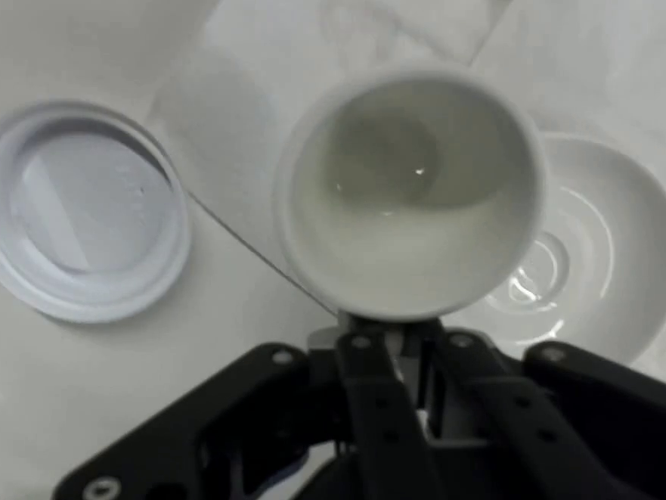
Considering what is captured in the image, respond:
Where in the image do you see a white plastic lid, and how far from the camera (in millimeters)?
(98, 208), 232 millimeters

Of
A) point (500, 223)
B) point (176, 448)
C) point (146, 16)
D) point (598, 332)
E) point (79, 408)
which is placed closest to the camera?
point (176, 448)

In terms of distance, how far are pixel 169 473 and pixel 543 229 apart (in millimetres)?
192

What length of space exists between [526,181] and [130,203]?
6.36 inches

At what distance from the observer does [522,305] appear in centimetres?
24.4

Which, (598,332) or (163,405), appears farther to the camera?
(163,405)

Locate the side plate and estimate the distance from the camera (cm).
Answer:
(634, 268), 23.9 cm

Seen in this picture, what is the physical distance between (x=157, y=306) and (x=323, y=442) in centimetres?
14.7

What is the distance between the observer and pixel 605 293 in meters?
0.243

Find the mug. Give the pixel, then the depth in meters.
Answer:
(400, 261), 0.161 meters

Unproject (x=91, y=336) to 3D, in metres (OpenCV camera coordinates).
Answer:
(-0.115, 0.042, 0.256)

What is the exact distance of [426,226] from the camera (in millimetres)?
167

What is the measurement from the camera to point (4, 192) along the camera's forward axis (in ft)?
0.745

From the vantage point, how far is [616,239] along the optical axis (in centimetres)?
23.6

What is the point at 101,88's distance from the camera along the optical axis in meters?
0.219

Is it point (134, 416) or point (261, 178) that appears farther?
point (134, 416)

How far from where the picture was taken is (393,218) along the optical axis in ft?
0.563

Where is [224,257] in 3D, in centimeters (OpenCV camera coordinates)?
(-4.8, 0.3, 24.4)

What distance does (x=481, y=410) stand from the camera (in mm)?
102

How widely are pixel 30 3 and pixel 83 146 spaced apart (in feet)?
0.188
